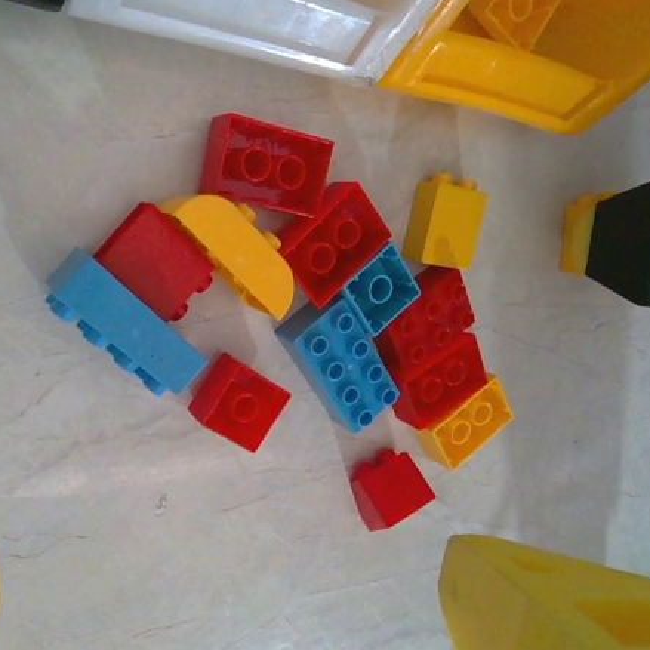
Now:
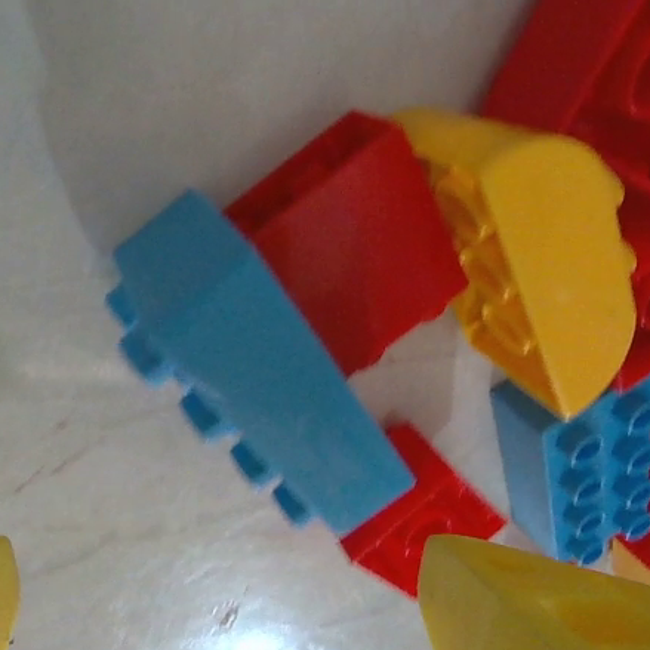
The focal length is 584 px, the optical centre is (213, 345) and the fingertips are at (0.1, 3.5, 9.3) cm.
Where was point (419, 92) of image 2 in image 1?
[169, 189]
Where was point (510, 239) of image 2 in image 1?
[203, 238]
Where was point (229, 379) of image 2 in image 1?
[95, 313]
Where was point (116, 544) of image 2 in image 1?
[79, 448]
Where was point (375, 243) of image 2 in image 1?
[160, 256]
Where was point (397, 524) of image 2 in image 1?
[220, 398]
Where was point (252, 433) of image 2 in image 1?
[114, 339]
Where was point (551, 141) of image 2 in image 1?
[205, 195]
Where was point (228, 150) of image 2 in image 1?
[89, 229]
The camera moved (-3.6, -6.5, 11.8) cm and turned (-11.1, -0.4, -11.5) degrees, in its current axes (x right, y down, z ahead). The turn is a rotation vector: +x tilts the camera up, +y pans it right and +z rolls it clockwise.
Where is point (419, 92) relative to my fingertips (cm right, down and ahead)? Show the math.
Same point in image 1: (169, 189)
Lens distortion: small
With the camera's turn undone = (169, 189) rotated by (11.1, 0.4, 11.5) degrees = (216, 54)
Parallax in x = 216 - 419 = -203 px
Pixels from centre = 216 - 213 = 3 px
Depth = (focal length * move right - pixels from centre * move ahead) / parallax = (584 * (-3.6) - 3 * 11.8) / (-203) = (-2102.4 - 35.4) / (-203) = -2137.8 / (-203) = 10.5 cm
Right of the camera = (x - centre x) * depth / focal length = (419 - 213) * 10.5 / 584 = 3.7 cm
Down from the camera = (y - centre y) * depth / focal length = (92 - 345) * 10.5 / 584 = -4.5 cm
Offset = (right, down, depth) - fingertips = (3.7, -4.5, 10.5) - (0.1, 3.5, 9.3) = (3.6, -8.0, 1.2) cm
If I closed now, would that point be between the fingertips? no
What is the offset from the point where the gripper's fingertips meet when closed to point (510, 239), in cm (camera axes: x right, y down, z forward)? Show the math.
Same point in image 1: (203, 238)
Lens distortion: small
With the camera's turn undone = (203, 238) rotated by (11.1, 0.4, 11.5) degrees = (241, 117)
Parallax in x = 241 - 510 = -269 px
Pixels from centre = 241 - 213 = 28 px
Depth = (focal length * move right - pixels from centre * move ahead) / parallax = (584 * (-3.6) - 28 * 11.8) / (-269) = (-2102.4 - 330.4) / (-269) = -2432.8 / (-269) = 9.0 cm
Right of the camera = (x - centre x) * depth / focal length = (510 - 213) * 9.0 / 584 = 4.6 cm
Down from the camera = (y - centre y) * depth / focal length = (239 - 345) * 9.0 / 584 = -1.6 cm
Offset = (right, down, depth) - fingertips = (4.6, -1.6, 9.0) - (0.1, 3.5, 9.3) = (4.5, -5.1, -0.3) cm
If I closed now, would that point be between the fingertips? no
